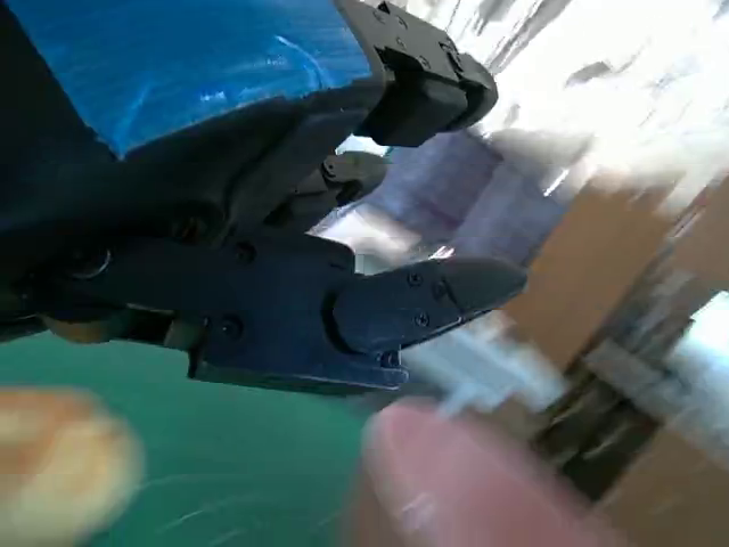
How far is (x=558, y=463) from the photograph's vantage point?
2455 millimetres

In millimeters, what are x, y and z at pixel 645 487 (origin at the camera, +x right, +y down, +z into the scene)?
(1280, 956, 2007)

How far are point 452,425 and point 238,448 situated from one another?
0.160m

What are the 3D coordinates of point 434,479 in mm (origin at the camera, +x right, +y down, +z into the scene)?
(55, 156, 342)

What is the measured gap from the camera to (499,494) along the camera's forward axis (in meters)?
0.338

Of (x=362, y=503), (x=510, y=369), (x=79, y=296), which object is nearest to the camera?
(x=79, y=296)

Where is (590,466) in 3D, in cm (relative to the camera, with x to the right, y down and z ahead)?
(118.0, 98.7, 229.8)

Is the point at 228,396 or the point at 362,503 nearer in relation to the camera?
the point at 362,503

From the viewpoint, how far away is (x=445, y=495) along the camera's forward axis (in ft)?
1.119

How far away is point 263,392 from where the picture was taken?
404mm

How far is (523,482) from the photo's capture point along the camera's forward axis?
0.338m

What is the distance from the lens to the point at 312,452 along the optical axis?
368mm

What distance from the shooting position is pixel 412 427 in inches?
12.73

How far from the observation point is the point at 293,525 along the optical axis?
28.1cm

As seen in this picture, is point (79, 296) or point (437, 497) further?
point (437, 497)

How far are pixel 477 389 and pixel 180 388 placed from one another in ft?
2.978

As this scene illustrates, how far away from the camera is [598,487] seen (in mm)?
2193

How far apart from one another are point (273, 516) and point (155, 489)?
0.247 feet

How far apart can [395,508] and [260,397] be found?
0.227 meters

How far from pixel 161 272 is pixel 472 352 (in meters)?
1.098

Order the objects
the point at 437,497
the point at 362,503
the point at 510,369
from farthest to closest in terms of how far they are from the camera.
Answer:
the point at 510,369
the point at 437,497
the point at 362,503

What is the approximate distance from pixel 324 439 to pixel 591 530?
21.7 cm

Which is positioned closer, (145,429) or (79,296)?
(79,296)
